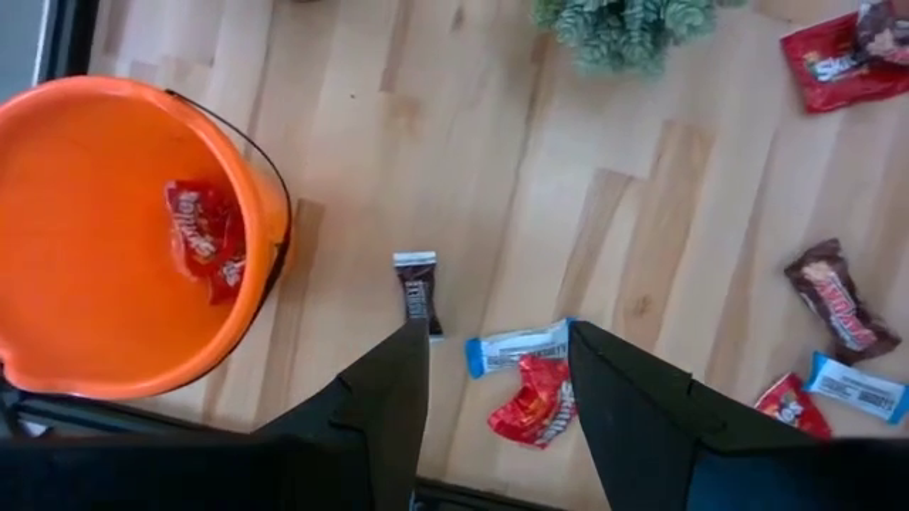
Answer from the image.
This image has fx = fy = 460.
Q1. Would pulling the red candy at (841, 80) to the right bring it closer to the centre of the photo? Return JSON.
A1. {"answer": "no"}

Q2. If this photo were flipped vertically, top to bottom, would the red candy at (841, 80) be on the left or right side of the red wrapper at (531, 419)? Return JSON.
A2. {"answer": "right"}

